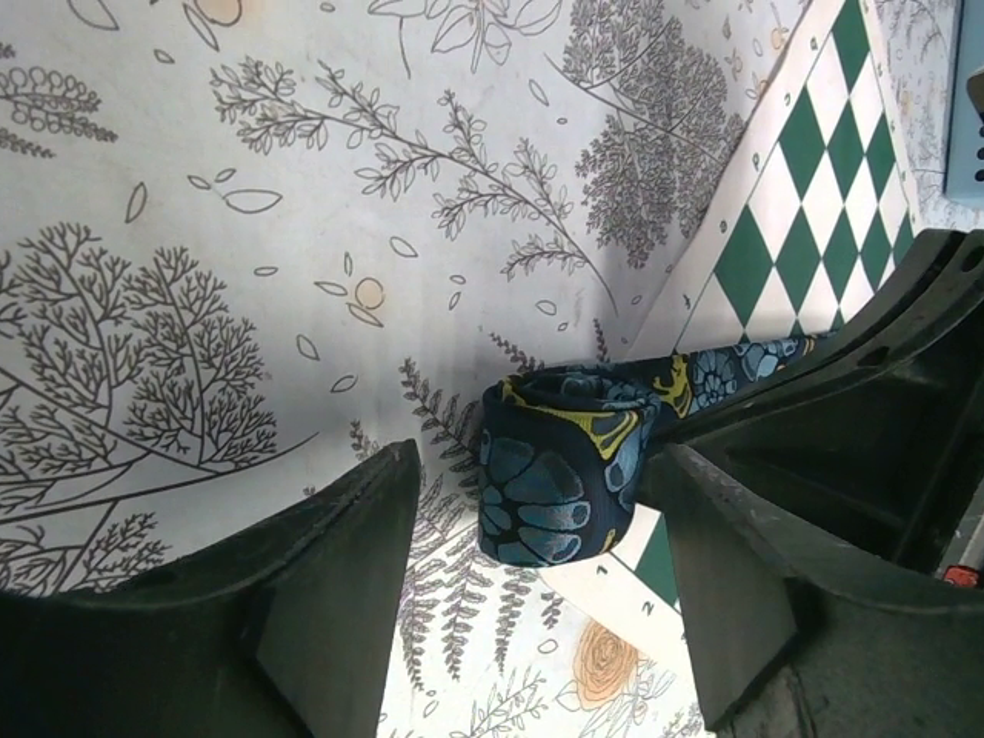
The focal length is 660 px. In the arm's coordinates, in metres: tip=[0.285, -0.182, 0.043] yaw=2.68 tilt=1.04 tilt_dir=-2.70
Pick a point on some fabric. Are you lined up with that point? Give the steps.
Fabric: at (574, 415)
Spot straight below the gripper: (528, 457)
Gap right in the picture: about 0.006 m
Gap up in the picture: about 0.010 m
Picture right, in the arm's axes = (cos(yaw), sin(yaw)) = (cos(2.68), sin(2.68)) = (-0.895, 0.445)
Picture up, in the arm's axes = (-sin(yaw), cos(yaw)) = (-0.445, -0.895)
Move = gap right * picture right + gap up * picture up = 0.006 * (-0.895, 0.445) + 0.010 * (-0.445, -0.895) = (-0.010, -0.006) m
New position = tip + move = (0.285, -0.182) + (-0.010, -0.006) = (0.275, -0.188) m
Length of the move = sqrt((-0.010)^2 + (-0.006)^2) = 0.012 m
Lined up (within 0.02 m)? 0.012 < 0.02, so yes
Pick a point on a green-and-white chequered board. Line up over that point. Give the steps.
Green-and-white chequered board: at (800, 245)
Spot straight below the gripper: (528, 457)
Gap right in the picture: about 0.205 m
Gap up in the picture: about 0.060 m
Picture right, in the arm's axes = (cos(yaw), sin(yaw)) = (cos(2.68), sin(2.68)) = (-0.895, 0.445)
Picture up, in the arm's axes = (-sin(yaw), cos(yaw)) = (-0.445, -0.895)
Move = gap right * picture right + gap up * picture up = 0.205 * (-0.895, 0.445) + 0.060 * (-0.445, -0.895) = (-0.210, 0.038) m
New position = tip + move = (0.285, -0.182) + (-0.210, 0.038) = (0.075, -0.144) m
Length of the move = sqrt((-0.210)^2 + 0.038^2) = 0.213 m
Already lined up (within 0.02 m)? 0.213 >= 0.02, so no
